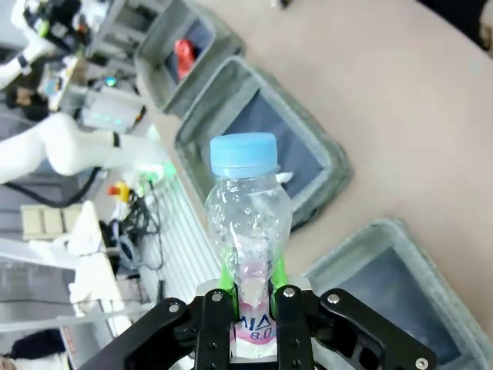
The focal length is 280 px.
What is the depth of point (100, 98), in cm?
216.5
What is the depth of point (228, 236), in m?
0.116
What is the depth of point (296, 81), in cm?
46.9
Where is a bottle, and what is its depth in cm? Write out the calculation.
Pixel: (249, 207)
Edges: (216, 249), (287, 240)
Span in the image = sqrt((287 - 216)**2 + (249 - 240)**2) = 72 px
True span ~ 3.1 cm
Depth = focal length * true span / span in the image = 280 * 3.1 / 72 = 12.1 cm
